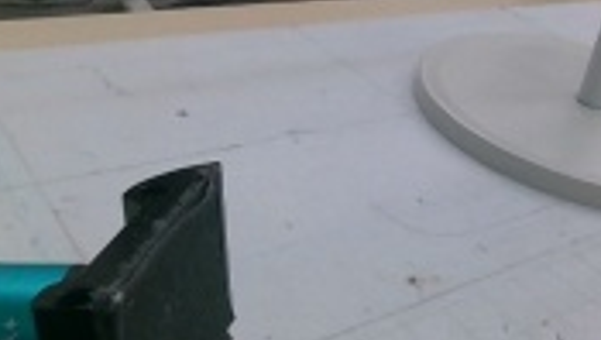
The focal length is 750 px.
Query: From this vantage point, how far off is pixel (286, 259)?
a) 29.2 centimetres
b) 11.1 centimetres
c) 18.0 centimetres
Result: a) 29.2 centimetres
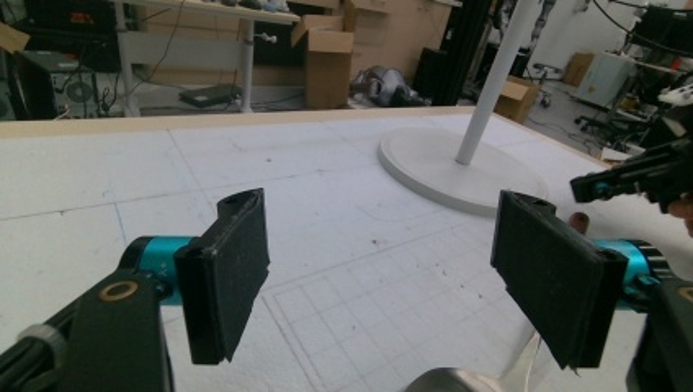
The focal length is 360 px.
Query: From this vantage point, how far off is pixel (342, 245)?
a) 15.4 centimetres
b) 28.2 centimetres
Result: b) 28.2 centimetres
